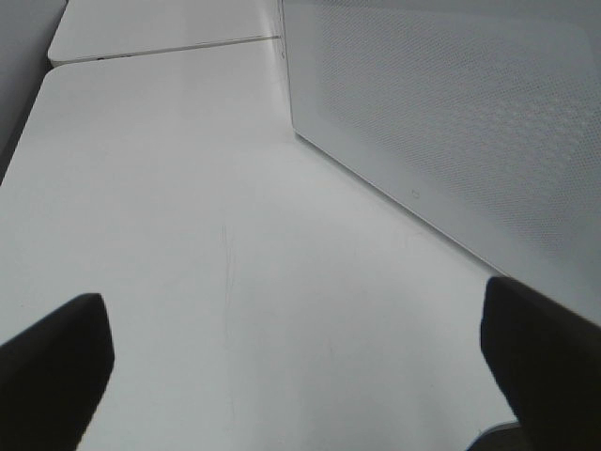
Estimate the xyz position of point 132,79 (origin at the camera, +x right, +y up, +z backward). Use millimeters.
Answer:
(-237, 179, -665)

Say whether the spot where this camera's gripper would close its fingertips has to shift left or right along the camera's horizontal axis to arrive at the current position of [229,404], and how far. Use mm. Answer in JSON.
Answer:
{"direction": "left", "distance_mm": 53}

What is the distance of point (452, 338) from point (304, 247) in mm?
154

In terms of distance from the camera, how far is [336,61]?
1.374ft

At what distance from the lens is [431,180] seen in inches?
15.95

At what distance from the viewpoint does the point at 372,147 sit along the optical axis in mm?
449

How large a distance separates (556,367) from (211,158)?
486mm

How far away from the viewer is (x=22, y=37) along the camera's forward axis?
27.39 inches

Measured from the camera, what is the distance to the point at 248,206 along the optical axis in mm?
491

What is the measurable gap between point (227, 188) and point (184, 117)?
0.146 meters

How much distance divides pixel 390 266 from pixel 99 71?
521 millimetres

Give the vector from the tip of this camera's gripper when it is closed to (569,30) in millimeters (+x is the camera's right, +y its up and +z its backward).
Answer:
(144, 124, -128)

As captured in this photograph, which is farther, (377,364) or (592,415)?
(377,364)

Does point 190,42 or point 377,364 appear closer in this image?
point 377,364

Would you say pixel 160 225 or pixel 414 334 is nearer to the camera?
pixel 414 334

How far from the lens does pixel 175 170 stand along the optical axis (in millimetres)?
536

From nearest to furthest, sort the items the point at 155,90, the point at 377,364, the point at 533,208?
the point at 533,208
the point at 377,364
the point at 155,90

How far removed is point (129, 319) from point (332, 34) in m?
0.310

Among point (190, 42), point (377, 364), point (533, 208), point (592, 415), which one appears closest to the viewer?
point (592, 415)

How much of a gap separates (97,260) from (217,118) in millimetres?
232

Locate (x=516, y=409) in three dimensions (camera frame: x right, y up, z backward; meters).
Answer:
(0.050, -0.047, -0.108)

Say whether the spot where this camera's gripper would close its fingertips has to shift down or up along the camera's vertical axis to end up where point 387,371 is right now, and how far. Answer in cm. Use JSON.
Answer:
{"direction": "down", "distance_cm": 9.9}

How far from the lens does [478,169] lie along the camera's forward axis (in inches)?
13.95

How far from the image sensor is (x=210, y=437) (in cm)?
34.4

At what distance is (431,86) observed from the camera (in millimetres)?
347

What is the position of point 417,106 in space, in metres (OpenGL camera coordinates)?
(0.094, 0.078, -0.370)

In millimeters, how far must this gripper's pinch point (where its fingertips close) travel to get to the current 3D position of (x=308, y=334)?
281
